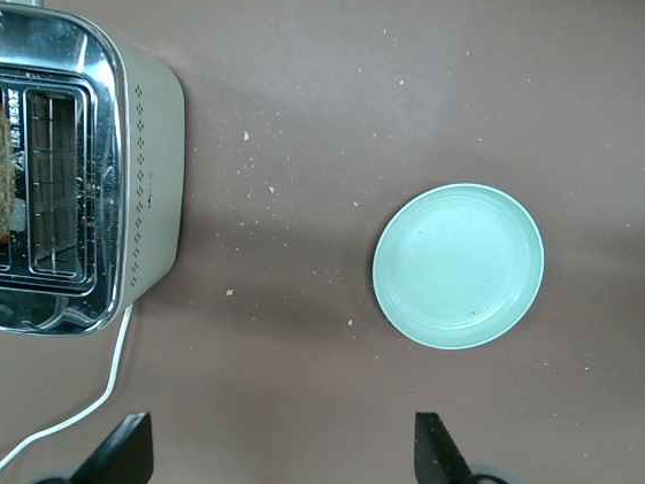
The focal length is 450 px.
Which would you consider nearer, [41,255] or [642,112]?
[41,255]

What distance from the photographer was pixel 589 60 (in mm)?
493

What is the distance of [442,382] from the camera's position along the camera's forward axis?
0.568 metres

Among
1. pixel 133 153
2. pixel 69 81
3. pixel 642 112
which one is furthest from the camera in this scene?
pixel 642 112

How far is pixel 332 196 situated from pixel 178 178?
171 mm

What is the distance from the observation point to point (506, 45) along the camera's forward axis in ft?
1.600

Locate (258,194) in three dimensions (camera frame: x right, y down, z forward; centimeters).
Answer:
(-7.4, -5.4, 51.3)

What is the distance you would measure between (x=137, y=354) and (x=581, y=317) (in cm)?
55.7

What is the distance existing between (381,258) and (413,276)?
4.9cm

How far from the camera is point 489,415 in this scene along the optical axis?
0.581m

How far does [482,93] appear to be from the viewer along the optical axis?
497 mm

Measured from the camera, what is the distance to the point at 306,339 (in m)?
0.551

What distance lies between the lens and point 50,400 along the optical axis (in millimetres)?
557

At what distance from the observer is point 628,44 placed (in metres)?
0.491

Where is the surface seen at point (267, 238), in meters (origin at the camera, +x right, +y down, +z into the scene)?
(-0.065, -0.004, 0.524)

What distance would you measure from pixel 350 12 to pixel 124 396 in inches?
20.96

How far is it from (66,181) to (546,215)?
50.6 centimetres

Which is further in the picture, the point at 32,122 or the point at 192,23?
the point at 192,23

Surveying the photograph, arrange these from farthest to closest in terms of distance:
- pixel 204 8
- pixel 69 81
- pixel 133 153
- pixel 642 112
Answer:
pixel 642 112
pixel 204 8
pixel 133 153
pixel 69 81

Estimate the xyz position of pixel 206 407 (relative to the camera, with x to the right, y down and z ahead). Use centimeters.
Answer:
(-15.1, 21.5, 56.7)

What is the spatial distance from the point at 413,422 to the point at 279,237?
0.986ft

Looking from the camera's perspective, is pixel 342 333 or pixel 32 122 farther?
pixel 342 333

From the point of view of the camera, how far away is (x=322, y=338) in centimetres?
55.1
